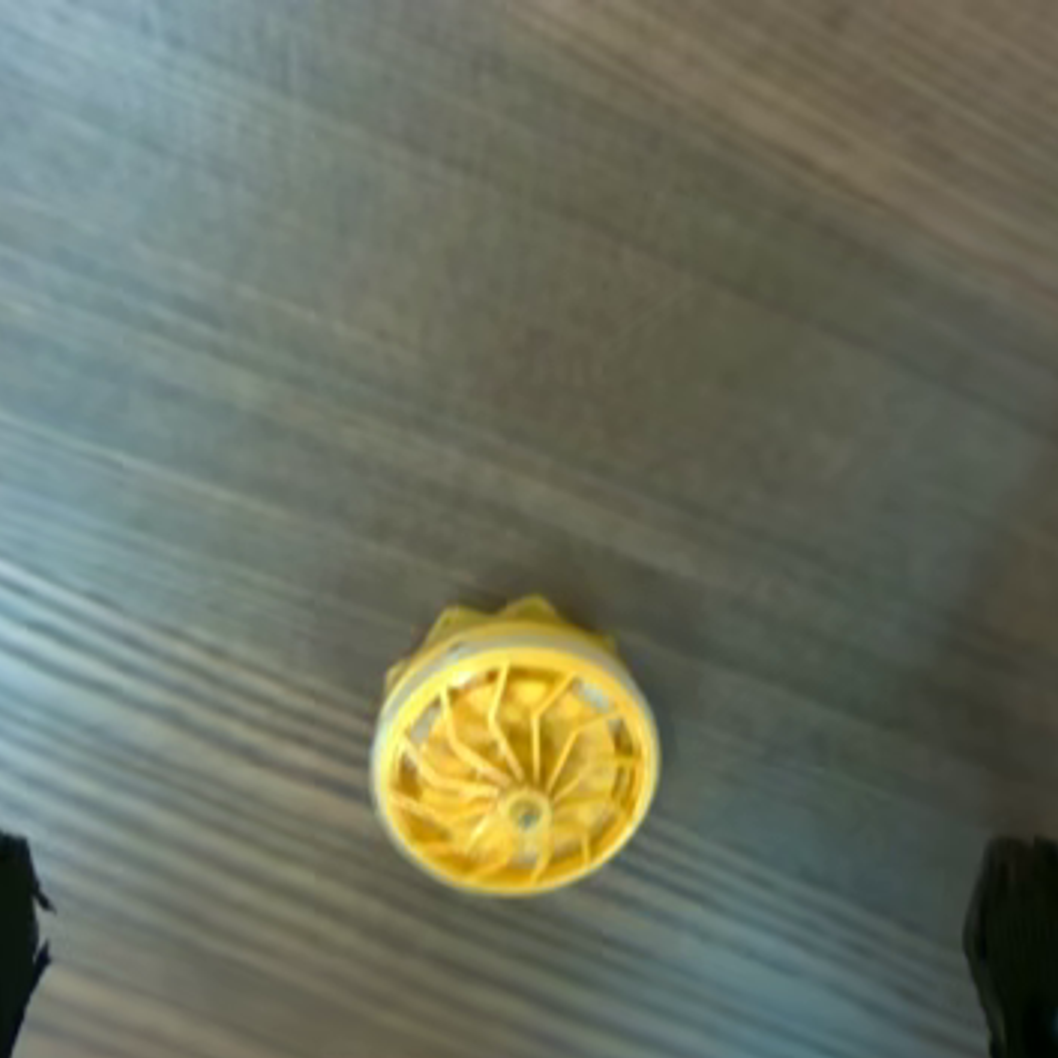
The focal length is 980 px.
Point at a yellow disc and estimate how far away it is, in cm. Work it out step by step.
Location: (517, 744)
Opposite edges: (414, 862), (608, 645)
Size in pixels = sqrt((608 - 414)^2 + (862 - 645)^2) = 291 px
Actual size: about 5.2 cm
Depth = focal length * actual size / size in pixels = 980 * 5.2 / 291 = 17.5 cm
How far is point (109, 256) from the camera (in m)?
0.163
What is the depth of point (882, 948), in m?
0.218
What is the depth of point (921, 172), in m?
0.169
